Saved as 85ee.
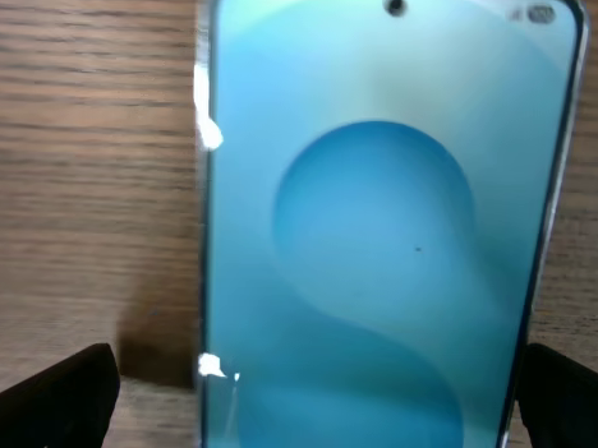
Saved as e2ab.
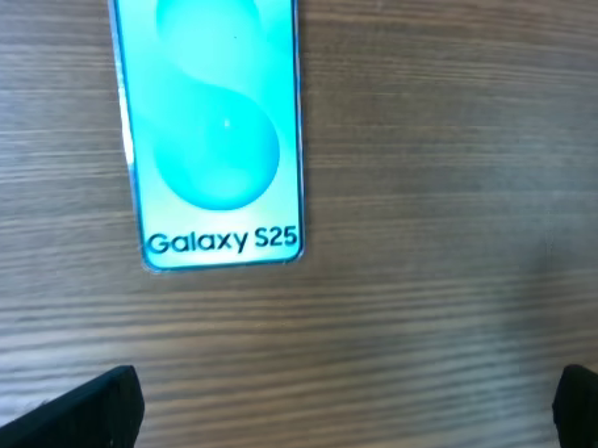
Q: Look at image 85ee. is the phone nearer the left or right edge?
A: right
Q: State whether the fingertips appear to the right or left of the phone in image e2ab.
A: right
